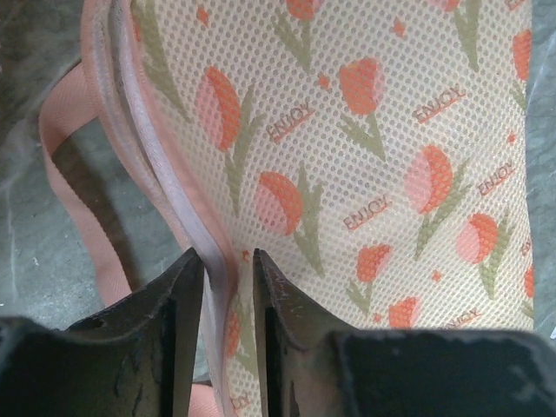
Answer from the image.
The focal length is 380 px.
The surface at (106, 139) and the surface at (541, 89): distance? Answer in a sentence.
The segment joining the surface at (106, 139) and the surface at (541, 89) has a length of 23.1 cm.
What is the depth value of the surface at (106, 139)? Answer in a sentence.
The surface at (106, 139) sits 16.8 cm from the camera.
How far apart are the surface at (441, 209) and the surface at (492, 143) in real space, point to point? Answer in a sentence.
The vector from the surface at (441, 209) to the surface at (492, 143) has a length of 3.6 cm.
